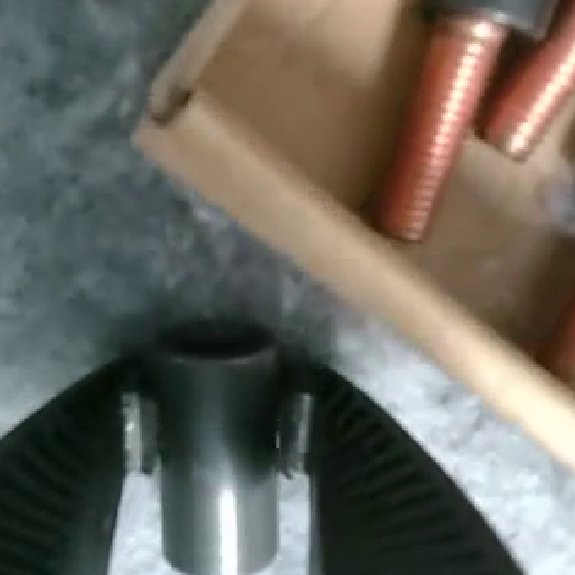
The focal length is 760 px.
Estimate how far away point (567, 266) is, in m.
0.107
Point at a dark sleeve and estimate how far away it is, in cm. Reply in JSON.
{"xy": [215, 477], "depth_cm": 10.1}
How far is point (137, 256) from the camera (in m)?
0.104
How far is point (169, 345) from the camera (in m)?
0.106
